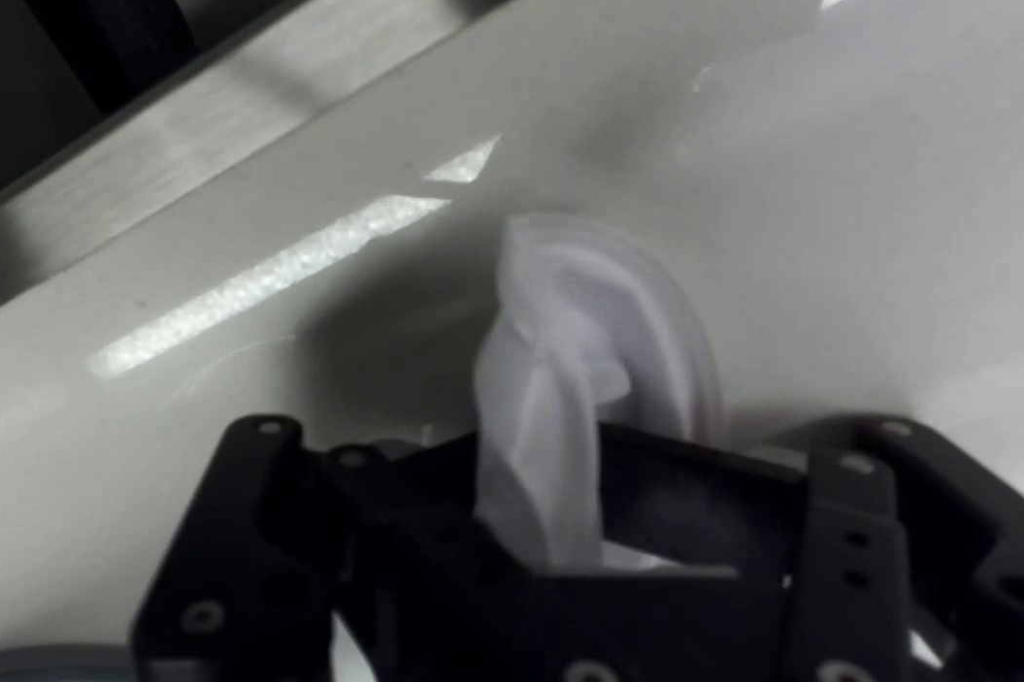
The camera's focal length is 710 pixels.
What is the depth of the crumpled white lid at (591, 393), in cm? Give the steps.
Physical span ≈ 4.9 cm
Edges: (475, 393), (720, 393)
Span in pixels = 720 - 475 = 245 px
Distance from the camera = focal length · physical span / span in pixels = 710 · 4.9 / 245 = 14.2 cm
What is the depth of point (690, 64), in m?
0.11
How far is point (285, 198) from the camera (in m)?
0.13
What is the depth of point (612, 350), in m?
0.14
